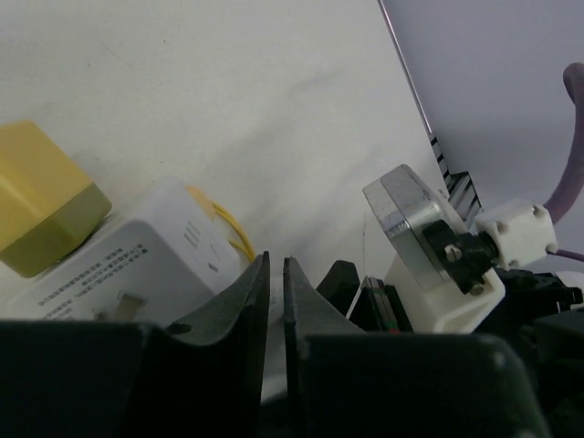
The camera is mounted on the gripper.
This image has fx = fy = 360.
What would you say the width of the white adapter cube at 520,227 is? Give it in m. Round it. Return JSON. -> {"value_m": 0.02}
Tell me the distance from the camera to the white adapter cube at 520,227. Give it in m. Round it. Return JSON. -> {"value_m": 0.12}
